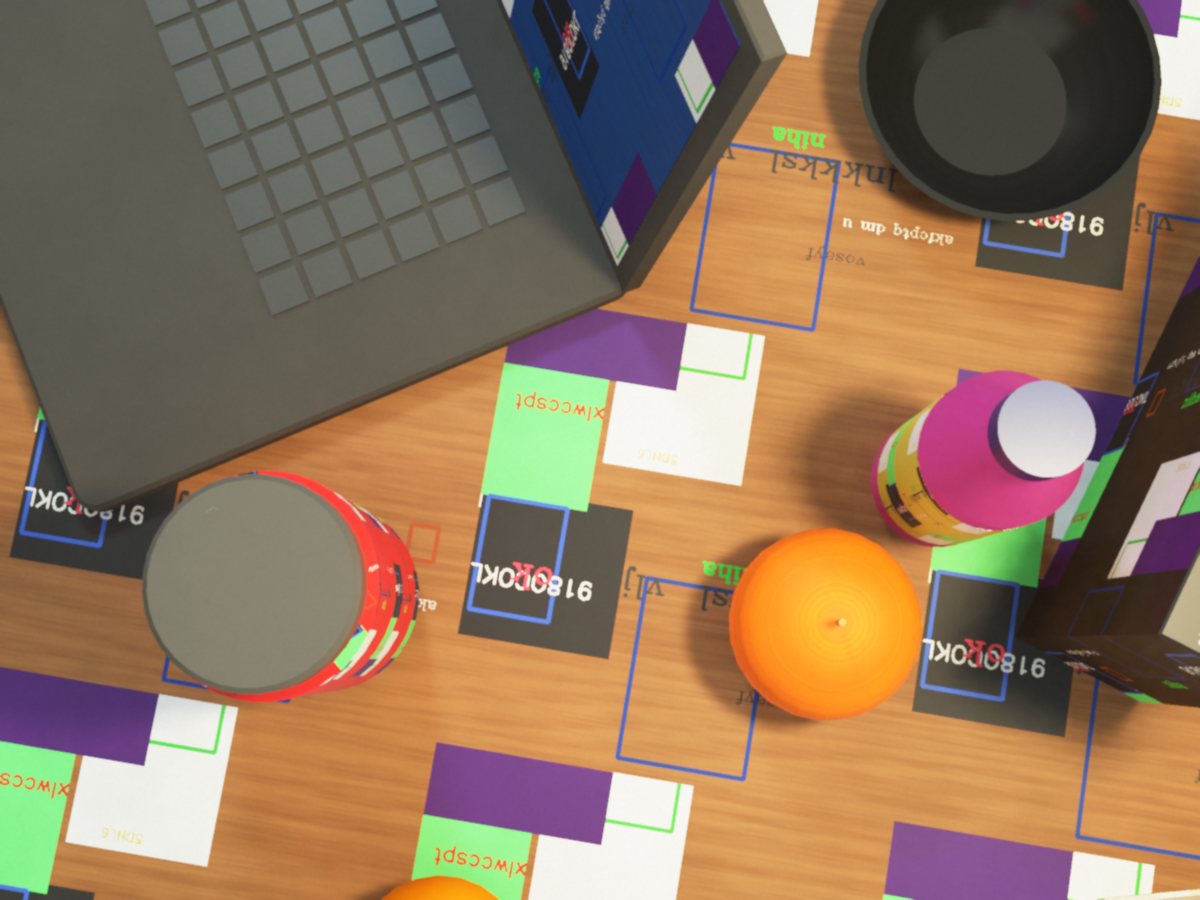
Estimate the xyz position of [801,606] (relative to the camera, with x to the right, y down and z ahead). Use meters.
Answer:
(0.073, 0.057, 0.559)

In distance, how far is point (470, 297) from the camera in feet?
2.059

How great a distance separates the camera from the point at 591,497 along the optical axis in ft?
2.065

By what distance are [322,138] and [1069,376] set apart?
1.057ft

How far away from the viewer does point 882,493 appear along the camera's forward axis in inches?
23.96

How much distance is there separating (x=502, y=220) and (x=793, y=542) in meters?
0.178

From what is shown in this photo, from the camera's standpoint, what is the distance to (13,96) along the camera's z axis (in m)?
0.638

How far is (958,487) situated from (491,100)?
259mm

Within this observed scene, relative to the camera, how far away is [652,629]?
62.3cm

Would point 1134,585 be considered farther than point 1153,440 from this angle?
No

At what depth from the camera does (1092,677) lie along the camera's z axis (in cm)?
62.0

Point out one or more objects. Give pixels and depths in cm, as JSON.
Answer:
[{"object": "bowl", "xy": [1010, 99], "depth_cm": 64.6}, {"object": "jar", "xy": [278, 588], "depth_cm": 48.8}]

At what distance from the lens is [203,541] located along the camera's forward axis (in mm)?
489

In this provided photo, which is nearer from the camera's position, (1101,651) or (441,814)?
(1101,651)

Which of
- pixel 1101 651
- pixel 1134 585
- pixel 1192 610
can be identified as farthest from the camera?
pixel 1101 651

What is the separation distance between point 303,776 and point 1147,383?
372 mm

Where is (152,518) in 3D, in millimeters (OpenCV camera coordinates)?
(-182, 28, 628)

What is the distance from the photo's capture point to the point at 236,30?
2.101 ft
